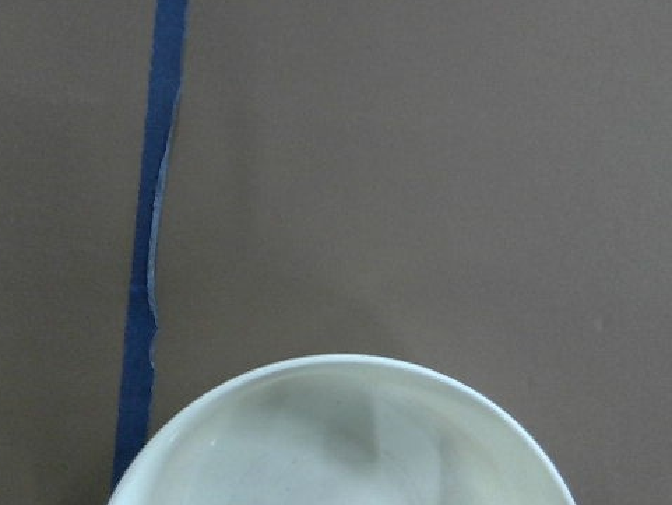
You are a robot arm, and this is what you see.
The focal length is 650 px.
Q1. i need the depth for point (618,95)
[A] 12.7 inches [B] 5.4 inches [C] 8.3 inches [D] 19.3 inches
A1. C

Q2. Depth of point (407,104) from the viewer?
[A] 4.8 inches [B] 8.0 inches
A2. B

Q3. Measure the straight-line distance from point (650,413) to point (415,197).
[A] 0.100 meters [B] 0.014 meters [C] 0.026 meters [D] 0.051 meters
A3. A

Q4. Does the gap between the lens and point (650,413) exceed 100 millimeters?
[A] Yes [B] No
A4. A

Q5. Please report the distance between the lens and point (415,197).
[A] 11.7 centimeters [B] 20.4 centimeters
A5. B

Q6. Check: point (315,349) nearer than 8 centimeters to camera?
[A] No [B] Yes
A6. A

